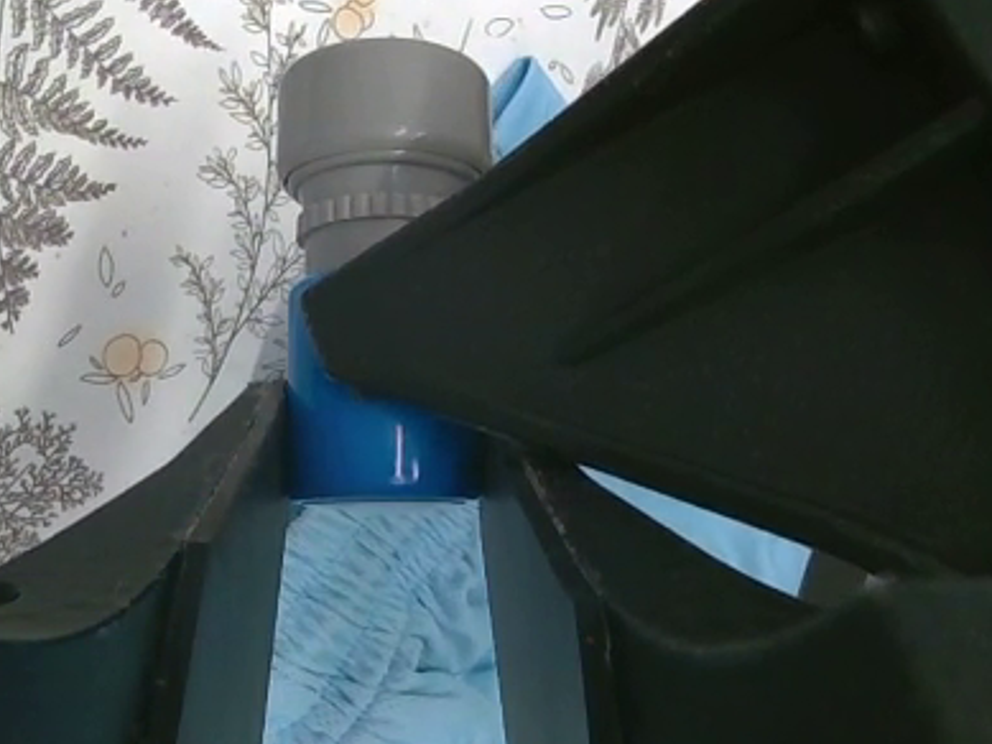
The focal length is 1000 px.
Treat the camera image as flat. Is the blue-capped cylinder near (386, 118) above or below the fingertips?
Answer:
The blue-capped cylinder near (386, 118) appears above the fingertips in the camera image.
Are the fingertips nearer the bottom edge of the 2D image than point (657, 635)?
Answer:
No.
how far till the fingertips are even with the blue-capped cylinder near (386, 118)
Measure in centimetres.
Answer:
Looks like 1.9 centimeters.
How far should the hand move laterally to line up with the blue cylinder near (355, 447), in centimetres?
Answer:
Probably 0.3 centimeters to the left.
